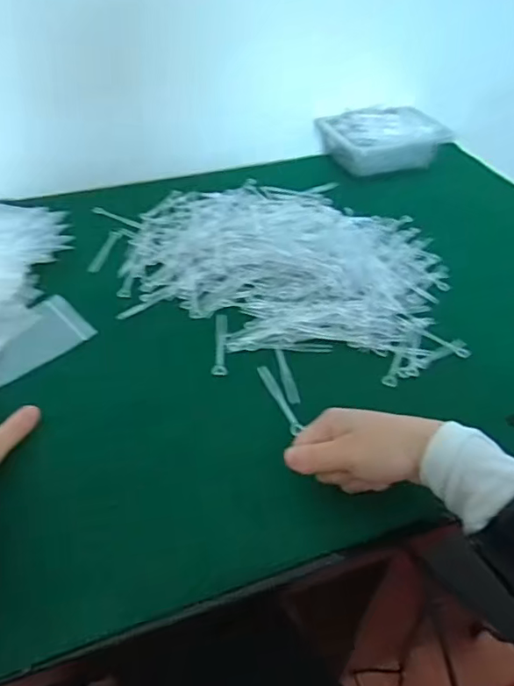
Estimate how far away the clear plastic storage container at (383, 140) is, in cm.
84.3
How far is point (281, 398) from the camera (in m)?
0.50
